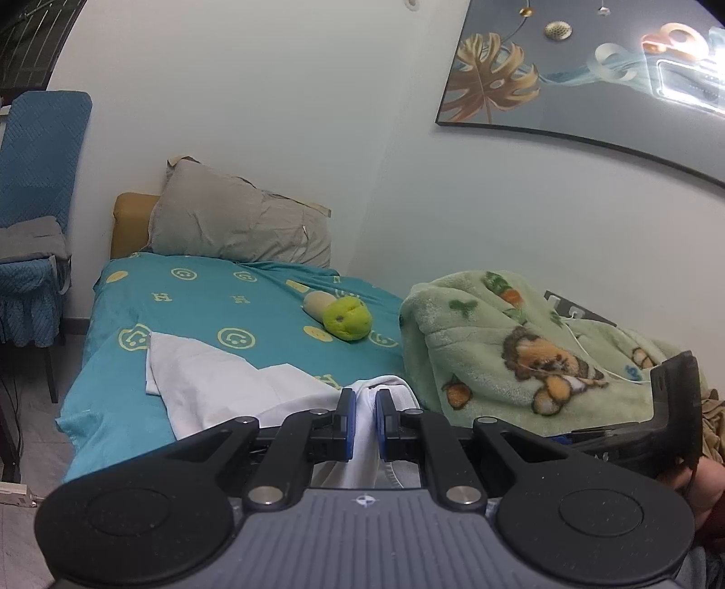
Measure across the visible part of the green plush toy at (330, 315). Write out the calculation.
True size ≈ 17.7 cm
Edge pixels: (305, 311), (372, 322)
Size in pixels = sqrt((372 - 305)^2 + (322 - 311)^2) = 68 px
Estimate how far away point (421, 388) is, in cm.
62.1
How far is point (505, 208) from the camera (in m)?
1.054
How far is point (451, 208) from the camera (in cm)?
121.9
